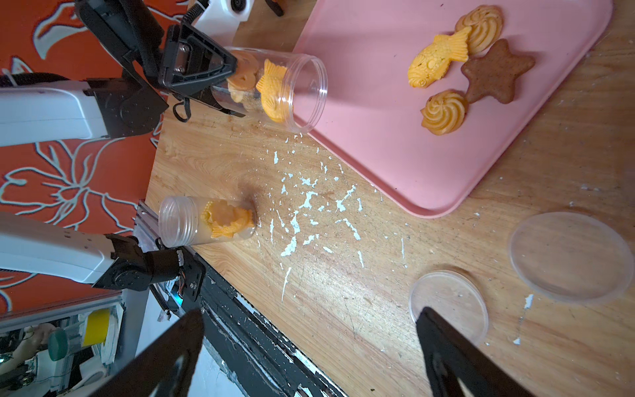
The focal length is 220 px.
If x runs from the photo's left edge rightward, is the smaller lid seen at <448, 303>'s x minus the cookies's x positive?
a) no b) yes
Answer: b
If you scanned the image starting at its right edge, which would you reach last, the cookies or the larger lid seen at <570, 256>?
a) the cookies b) the larger lid
Answer: a
Copying the photo's arrangement of the smaller lid seen at <448, 303> and the larger lid seen at <570, 256> onto a shelf, which side would the smaller lid seen at <448, 303> occupy, left or right?
a) right b) left
Answer: b
In image coordinates where y increases downward, which object has the bigger y value: the larger lid seen at <570, 256> or the cookies?
a) the cookies b) the larger lid
Answer: b
